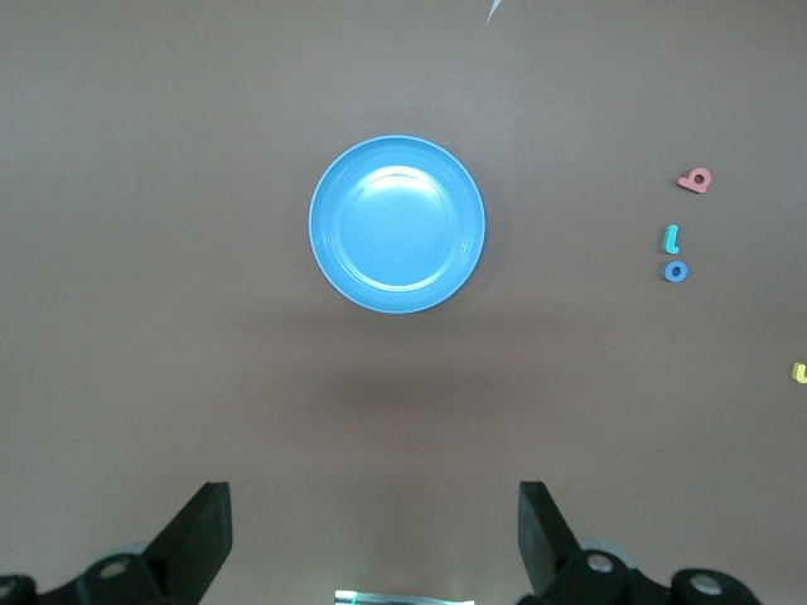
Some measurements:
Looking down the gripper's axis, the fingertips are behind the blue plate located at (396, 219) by 0.41 meters.
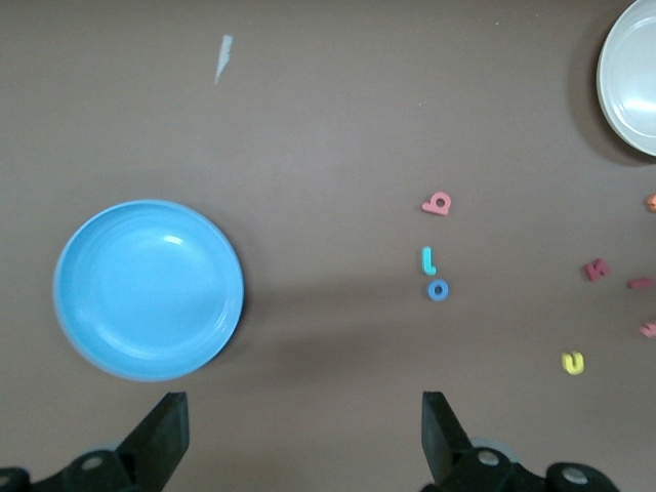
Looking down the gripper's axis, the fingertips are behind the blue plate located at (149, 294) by 0.28 meters.
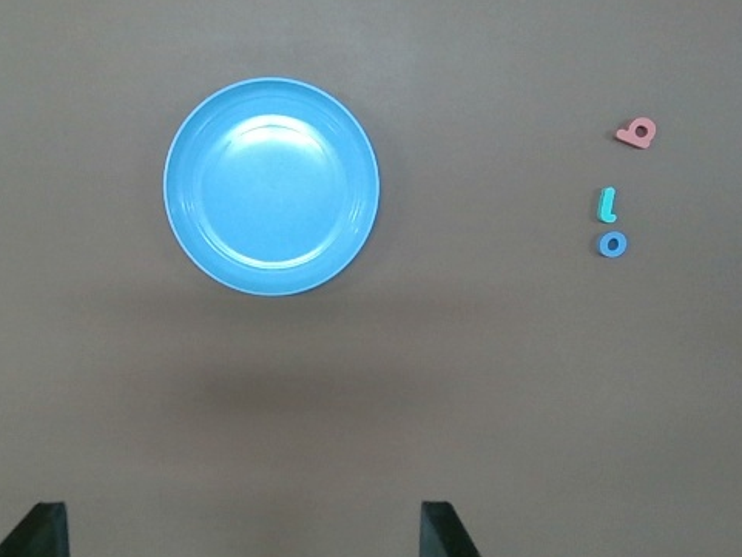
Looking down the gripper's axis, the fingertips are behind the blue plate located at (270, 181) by 0.41 meters.
